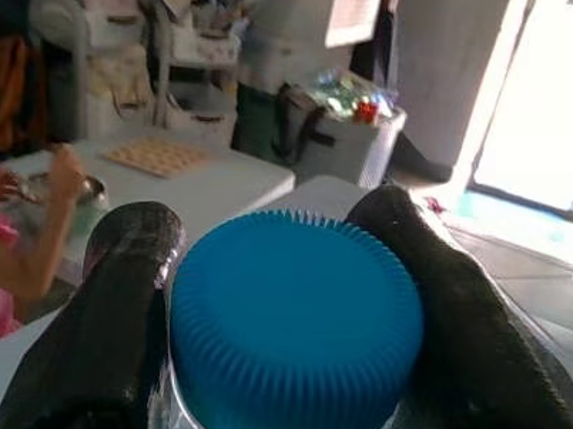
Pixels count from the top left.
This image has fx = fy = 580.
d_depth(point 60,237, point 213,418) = 75 cm
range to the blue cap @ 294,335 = 6 cm
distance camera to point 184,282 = 7 cm
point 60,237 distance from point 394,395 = 82 cm
